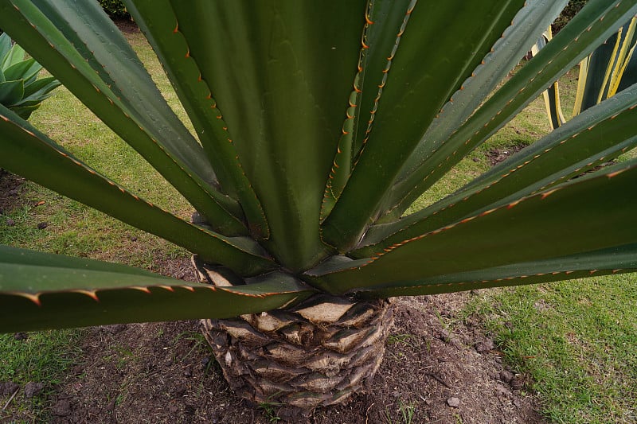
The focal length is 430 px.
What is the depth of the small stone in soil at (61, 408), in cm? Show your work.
Endpoints: (53, 408), (71, 407)
True size ≈ 5.7 cm
Size in the image = sqrt((71 - 53)^2 + (408 - 407)^2) = 18 px
Distance = focal length * true size / size in the image = 430 * 5.7 / 18 = 136.2 cm
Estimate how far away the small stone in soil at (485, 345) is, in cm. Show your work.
Endpoints: (475, 346), (494, 346)
True size ≈ 7.5 cm
Size in the image = 494 - 475 = 19 px
Distance = focal length * true size / size in the image = 430 * 7.5 / 19 = 169.7 cm
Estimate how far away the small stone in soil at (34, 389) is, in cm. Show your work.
Endpoints: (24, 388), (43, 388)
True size ≈ 6.2 cm
Size in the image = 43 - 24 = 19 px
Distance = focal length * true size / size in the image = 430 * 6.2 / 19 = 140.3 cm
